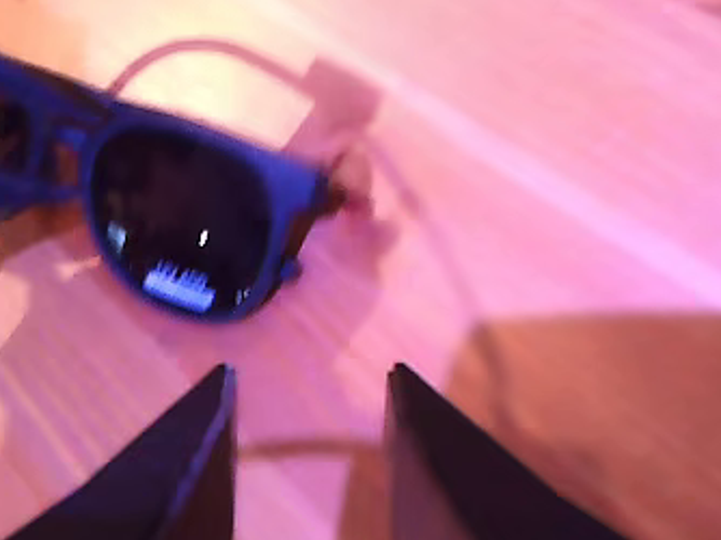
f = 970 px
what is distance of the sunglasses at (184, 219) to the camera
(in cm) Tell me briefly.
That's 22.8 centimeters.
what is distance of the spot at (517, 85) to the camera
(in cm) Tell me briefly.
That's 22.8 centimeters.
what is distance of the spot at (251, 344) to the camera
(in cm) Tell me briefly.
That's 24.0 centimeters.
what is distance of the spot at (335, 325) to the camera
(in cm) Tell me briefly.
That's 23.2 centimeters.
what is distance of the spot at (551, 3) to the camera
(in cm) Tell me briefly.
That's 22.9 centimeters.
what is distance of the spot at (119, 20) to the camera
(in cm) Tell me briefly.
That's 28.5 centimeters.
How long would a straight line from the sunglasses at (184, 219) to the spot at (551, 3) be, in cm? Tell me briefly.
Best guess: 10.0 centimeters.
